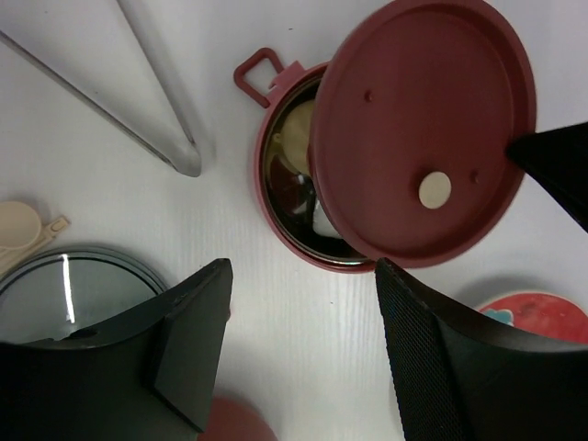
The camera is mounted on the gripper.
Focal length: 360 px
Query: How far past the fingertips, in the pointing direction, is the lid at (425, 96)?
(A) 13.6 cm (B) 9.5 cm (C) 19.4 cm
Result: B
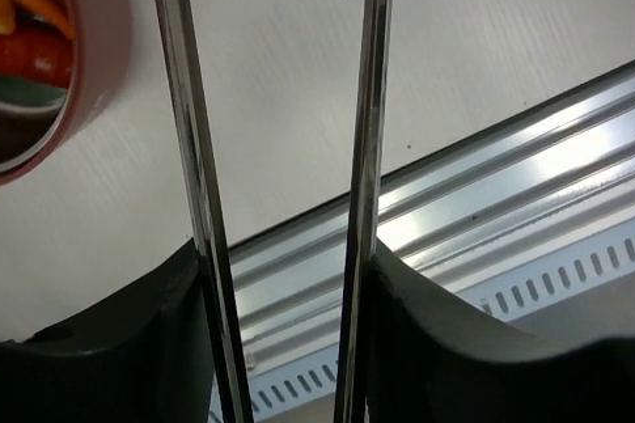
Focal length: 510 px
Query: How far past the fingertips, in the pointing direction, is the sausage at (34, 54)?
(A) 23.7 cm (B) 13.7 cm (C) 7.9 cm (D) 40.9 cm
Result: B
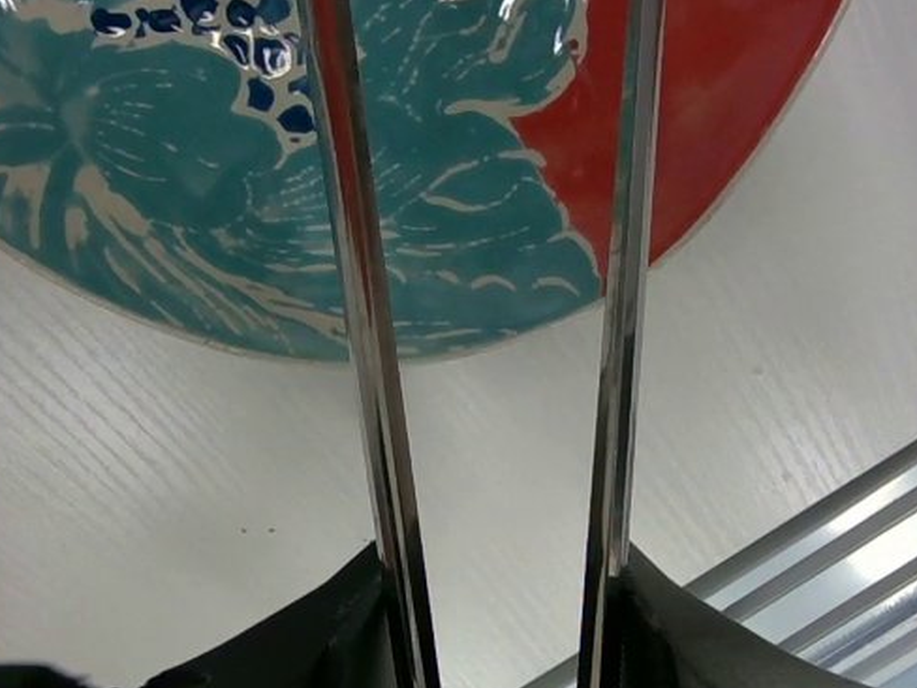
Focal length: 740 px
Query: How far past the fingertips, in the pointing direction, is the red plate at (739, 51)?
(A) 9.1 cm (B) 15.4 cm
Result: A
